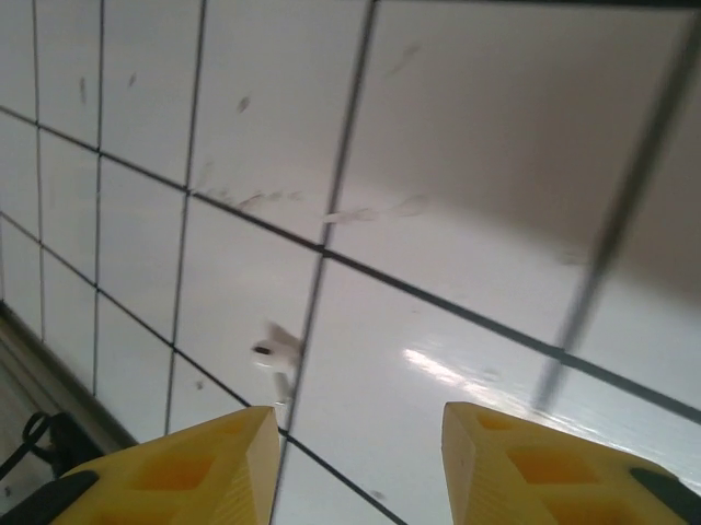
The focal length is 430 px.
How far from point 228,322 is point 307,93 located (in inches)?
4.90

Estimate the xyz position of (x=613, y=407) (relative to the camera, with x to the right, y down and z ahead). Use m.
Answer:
(0.080, 0.042, 0.129)

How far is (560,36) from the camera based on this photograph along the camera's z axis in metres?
0.123

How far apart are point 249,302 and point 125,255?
0.122 meters

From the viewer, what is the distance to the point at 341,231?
180mm

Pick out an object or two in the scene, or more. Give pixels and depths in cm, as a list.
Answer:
- loose white earbud (274, 354): 20.0 cm

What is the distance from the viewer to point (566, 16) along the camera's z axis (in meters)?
0.121

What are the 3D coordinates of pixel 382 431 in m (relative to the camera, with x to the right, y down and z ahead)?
(0.014, 0.070, 0.182)

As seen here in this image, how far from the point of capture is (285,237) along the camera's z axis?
7.83 inches

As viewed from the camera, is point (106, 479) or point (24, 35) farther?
point (24, 35)

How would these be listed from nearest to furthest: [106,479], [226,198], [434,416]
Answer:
[106,479]
[434,416]
[226,198]

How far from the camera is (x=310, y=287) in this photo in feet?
0.637

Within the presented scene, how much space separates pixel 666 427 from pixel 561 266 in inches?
2.10

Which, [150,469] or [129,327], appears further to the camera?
[129,327]

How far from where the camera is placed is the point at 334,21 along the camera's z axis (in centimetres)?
16.6

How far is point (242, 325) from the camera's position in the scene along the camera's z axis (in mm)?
226

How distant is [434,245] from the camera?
156 millimetres

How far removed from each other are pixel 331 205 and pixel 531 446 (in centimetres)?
12.9
